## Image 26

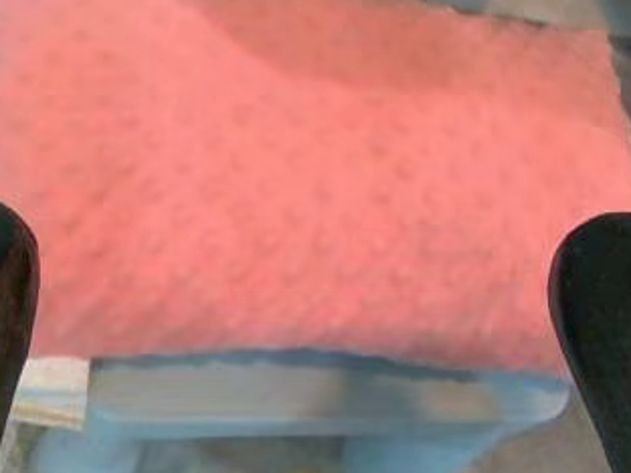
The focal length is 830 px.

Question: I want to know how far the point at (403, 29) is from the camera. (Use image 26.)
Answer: approx. 18.5 inches

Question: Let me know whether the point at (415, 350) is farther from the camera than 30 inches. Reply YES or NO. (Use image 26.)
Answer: NO

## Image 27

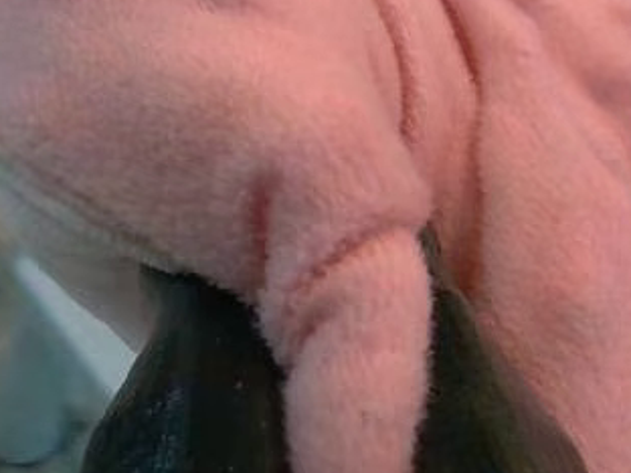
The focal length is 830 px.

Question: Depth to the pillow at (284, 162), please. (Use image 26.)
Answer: approx. 16.1 inches

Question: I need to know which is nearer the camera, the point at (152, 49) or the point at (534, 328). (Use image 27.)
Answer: the point at (152, 49)

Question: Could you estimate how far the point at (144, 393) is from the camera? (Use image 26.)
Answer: approx. 16.7 inches

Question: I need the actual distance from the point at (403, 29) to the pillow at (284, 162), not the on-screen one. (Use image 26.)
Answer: approx. 4.8 inches

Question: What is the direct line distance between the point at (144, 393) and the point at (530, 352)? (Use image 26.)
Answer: approx. 8.1 inches

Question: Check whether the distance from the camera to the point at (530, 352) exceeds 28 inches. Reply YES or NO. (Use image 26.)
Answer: NO

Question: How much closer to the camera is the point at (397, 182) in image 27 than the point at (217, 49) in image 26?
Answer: 14.1 inches

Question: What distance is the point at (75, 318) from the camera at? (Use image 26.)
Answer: approx. 15.0 inches

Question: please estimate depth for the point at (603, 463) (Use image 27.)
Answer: approx. 3.3 inches

